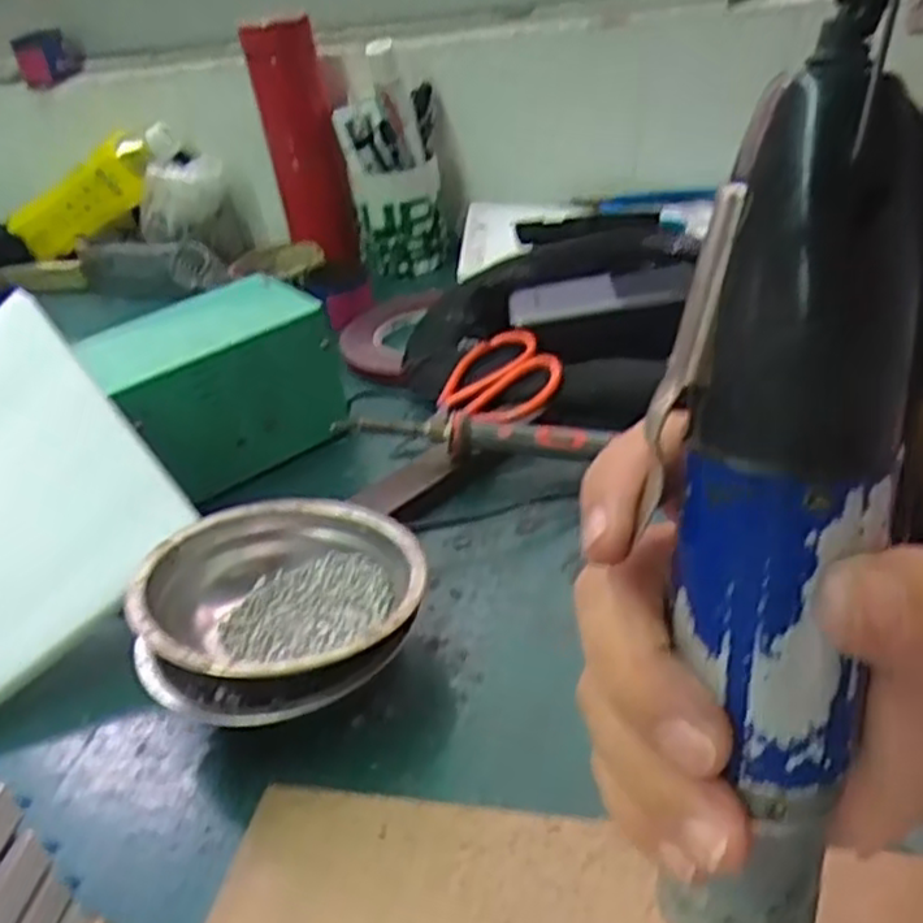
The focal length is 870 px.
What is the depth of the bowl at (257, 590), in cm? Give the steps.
Edge pixels: (124, 604), (421, 604)
True span ≈ 14.1 cm
Span in pixels = 421 − 124 = 297 px
Depth = focal length × true span / span in pixels = 870 × 14.1 / 297 = 41.3 cm
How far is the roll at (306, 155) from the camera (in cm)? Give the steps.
Edge pixels: (272, 19), (332, 264)
True span ≈ 22.6 cm
Span in pixels = √((332 − 272)² + (264 − 19)²) = 252 px
Depth = focal length × true span / span in pixels = 870 × 22.6 / 252 = 78.0 cm
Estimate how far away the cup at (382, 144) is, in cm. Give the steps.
Edge pixels: (376, 40), (398, 278)
True span ≈ 20.9 cm
Span in pixels = √((398 − 376)² + (278 − 40)²) = 239 px
Depth = focal length × true span / span in pixels = 870 × 20.9 / 239 = 76.1 cm
